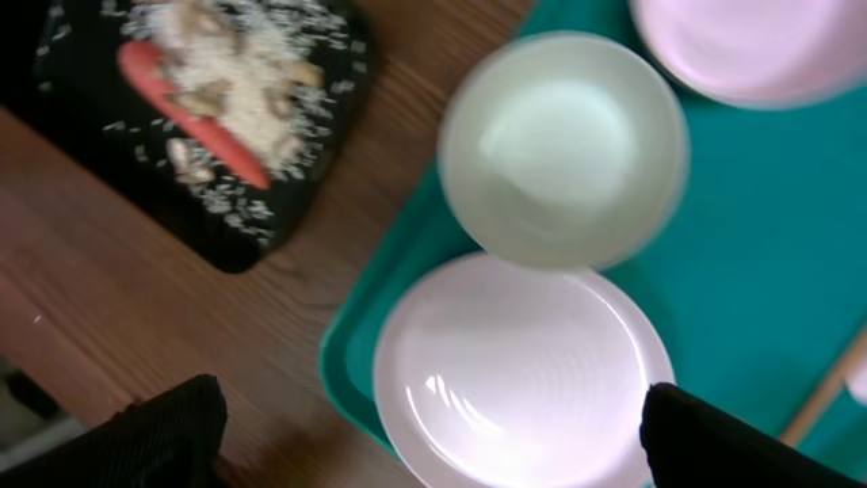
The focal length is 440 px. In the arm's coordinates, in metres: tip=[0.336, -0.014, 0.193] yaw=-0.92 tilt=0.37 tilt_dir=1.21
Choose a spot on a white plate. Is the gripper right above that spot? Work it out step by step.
White plate: at (759, 48)
Spot straight below the gripper: (492, 258)
Gap right in the picture ≈ 0.137 m
Gap up in the picture ≈ 0.117 m
Picture right, in the arm's axes = (cos(yaw), sin(yaw)) = (cos(-0.92), sin(-0.92)) = (0.606, -0.796)
Picture up, in the arm's axes = (-sin(yaw), cos(yaw)) = (0.796, 0.606)
Move = gap right * picture right + gap up * picture up = 0.137 * (0.606, -0.796) + 0.117 * (0.796, 0.606) = (0.176, -0.038) m
New position = tip + move = (0.336, -0.014) + (0.176, -0.038) = (0.512, -0.052) m
Length of the move = sqrt(0.176^2 + (-0.038)^2) = 0.180 m
Lined up (within 0.02 m)? 0.180 >= 0.02, so no
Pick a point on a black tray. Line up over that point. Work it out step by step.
Black tray: at (291, 204)
Spot straight below the gripper: (492, 258)
Gap right in the picture ≈ -0.142 m
Gap up in the picture ≈ 0.030 m
Picture right, in the arm's axes = (cos(yaw), sin(yaw)) = (cos(-0.92), sin(-0.92)) = (0.606, -0.796)
Picture up, in the arm's axes = (-sin(yaw), cos(yaw)) = (0.796, 0.606)
Move = gap right * picture right + gap up * picture up = -0.142 * (0.606, -0.796) + 0.030 * (0.796, 0.606) = (-0.062, 0.131) m
New position = tip + move = (0.336, -0.014) + (-0.062, 0.131) = (0.274, 0.117) m
Length of the move = sqrt((-0.062)^2 + 0.131^2) = 0.145 m
Lined up to begin with (within 0.02 m)? 0.145 >= 0.02, so no
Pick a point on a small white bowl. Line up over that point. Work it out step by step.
Small white bowl: at (522, 373)
Spot straight below the gripper: (492, 258)
Gap right in the picture ≈ 0.020 m
Gap up in the picture ≈ -0.079 m
Picture right, in the arm's axes = (cos(yaw), sin(yaw)) = (cos(-0.92), sin(-0.92)) = (0.606, -0.796)
Picture up, in the arm's axes = (-sin(yaw), cos(yaw)) = (0.796, 0.606)
Move = gap right * picture right + gap up * picture up = 0.020 * (0.606, -0.796) + (-0.079) * (0.796, 0.606) = (-0.051, -0.064) m
New position = tip + move = (0.336, -0.014) + (-0.051, -0.064) = (0.285, -0.078) m
Length of the move = sqrt((-0.051)^2 + (-0.064)^2) = 0.082 m
Lined up to begin with (within 0.02 m)? 0.082 >= 0.02, so no
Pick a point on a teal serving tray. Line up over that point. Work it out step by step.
Teal serving tray: at (759, 273)
Spot straight below the gripper: (492, 258)
Gap right in the picture ≈ 0.153 m
Gap up in the picture ≈ -0.005 m
Picture right, in the arm's axes = (cos(yaw), sin(yaw)) = (cos(-0.92), sin(-0.92)) = (0.606, -0.796)
Picture up, in the arm's axes = (-sin(yaw), cos(yaw)) = (0.796, 0.606)
Move = gap right * picture right + gap up * picture up = 0.153 * (0.606, -0.796) + (-0.005) * (0.796, 0.606) = (0.089, -0.125) m
New position = tip + move = (0.336, -0.014) + (0.089, -0.125) = (0.425, -0.139) m
Length of the move = sqrt(0.089^2 + (-0.125)^2) = 0.153 m
Lined up to begin with (within 0.02 m)? 0.153 >= 0.02, so no
